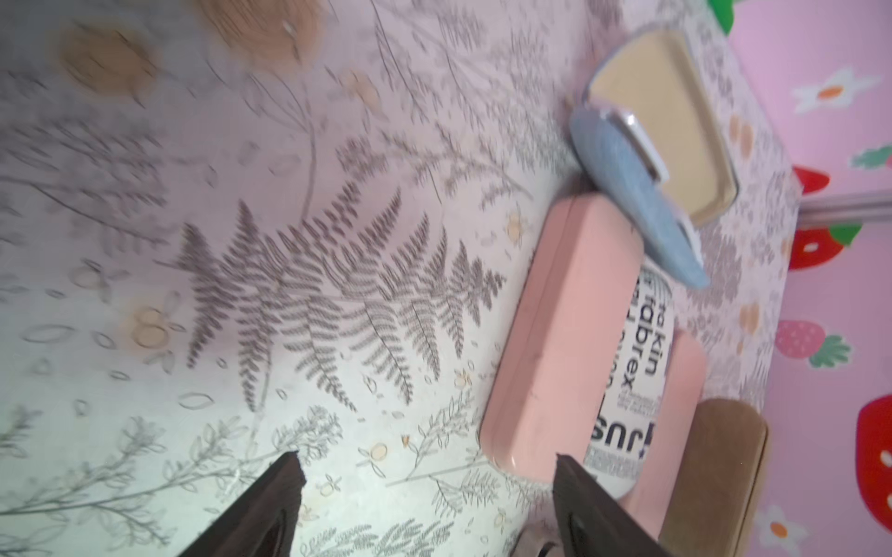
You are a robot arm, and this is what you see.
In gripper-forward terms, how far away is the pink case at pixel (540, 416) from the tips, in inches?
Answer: Along the gripper's pointing direction, the pink case at pixel (540, 416) lies ahead of the fingertips by 2.4in.
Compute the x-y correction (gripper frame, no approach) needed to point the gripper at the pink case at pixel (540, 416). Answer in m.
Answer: To line the gripper up with the pink case at pixel (540, 416) in its own frame, it should move 0.057m right and 0.048m down.
